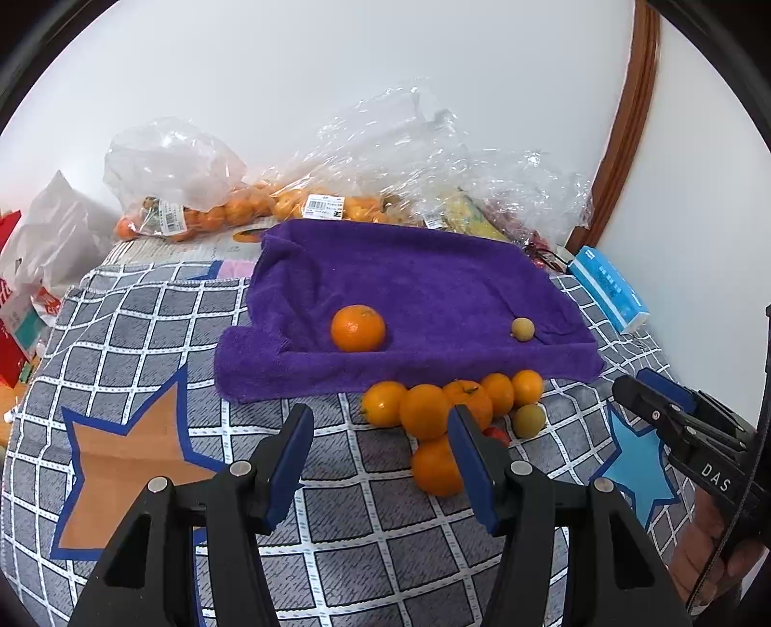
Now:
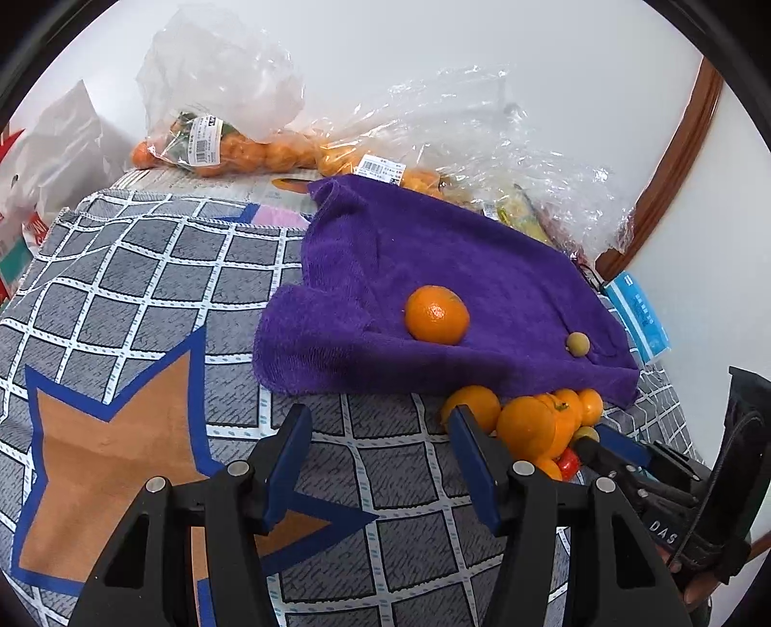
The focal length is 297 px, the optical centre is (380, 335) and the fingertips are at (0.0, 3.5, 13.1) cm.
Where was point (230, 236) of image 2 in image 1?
[201, 292]
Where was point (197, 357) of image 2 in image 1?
[182, 385]
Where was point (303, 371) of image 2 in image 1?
[249, 385]
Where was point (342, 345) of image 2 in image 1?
[267, 364]
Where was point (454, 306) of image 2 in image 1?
[366, 320]
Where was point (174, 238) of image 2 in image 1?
[159, 300]
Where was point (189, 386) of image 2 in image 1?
[177, 405]
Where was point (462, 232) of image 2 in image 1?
[402, 247]
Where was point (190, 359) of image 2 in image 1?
[177, 387]
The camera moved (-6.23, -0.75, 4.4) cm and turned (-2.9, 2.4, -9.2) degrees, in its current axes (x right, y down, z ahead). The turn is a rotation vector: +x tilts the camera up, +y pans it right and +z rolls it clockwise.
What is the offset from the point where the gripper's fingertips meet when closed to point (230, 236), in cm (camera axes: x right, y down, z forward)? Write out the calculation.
Same point in image 1: (201, 292)
Lens distortion: too large to triangulate
Depth by eye ~ 19.8 cm
Right of the camera ~ -11.5 cm
Down from the camera ~ -7.6 cm
From the fingertips = (right, down, depth) - fingertips = (-11.5, -7.6, 19.8) - (0.0, 3.5, 13.1) = (-11.5, -11.1, 6.7) cm
Is that point where the fingertips would close? no
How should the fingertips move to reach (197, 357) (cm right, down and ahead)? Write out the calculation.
Same point in image 1: (182, 385)
Lens distortion: too large to triangulate
Depth by eye ~ 13.1 cm
Right of the camera ~ -9.4 cm
Down from the camera ~ 1.1 cm
From the fingertips = (right, down, depth) - fingertips = (-9.4, 1.1, 13.1) - (0.0, 3.5, 13.1) = (-9.4, -2.4, 0.0) cm
Is that point where the fingertips would close? no
